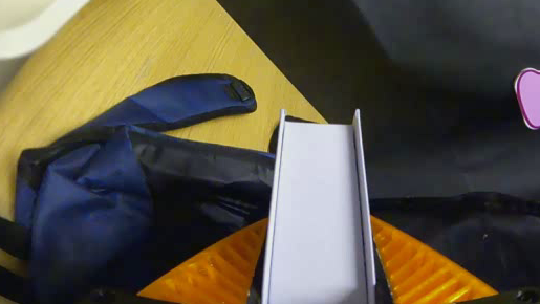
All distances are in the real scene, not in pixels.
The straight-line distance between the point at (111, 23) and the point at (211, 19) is 167 mm.
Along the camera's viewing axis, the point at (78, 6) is 108 mm out.
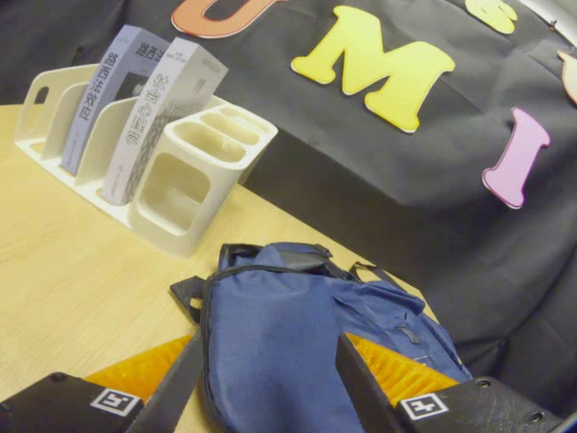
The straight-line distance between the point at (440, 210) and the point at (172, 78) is 668 mm.
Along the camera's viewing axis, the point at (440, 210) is 653 mm out.
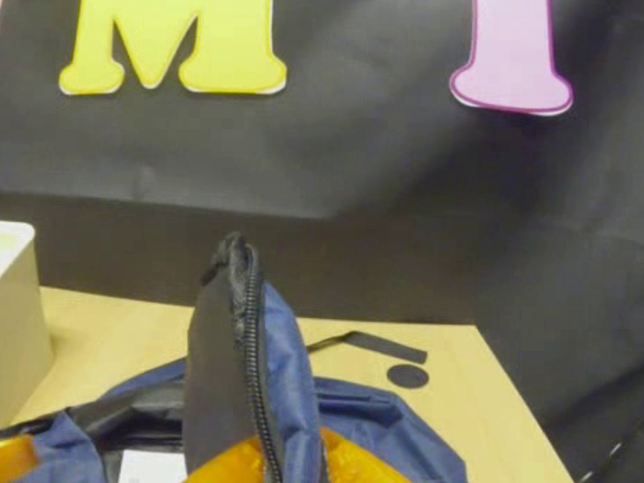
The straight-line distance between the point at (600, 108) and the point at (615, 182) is 121 mm.
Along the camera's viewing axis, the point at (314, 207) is 615 mm out.
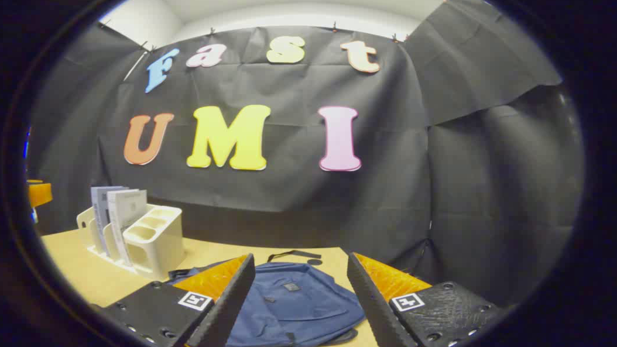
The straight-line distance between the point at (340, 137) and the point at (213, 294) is 729 mm.
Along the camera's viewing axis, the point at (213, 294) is 69 mm out.
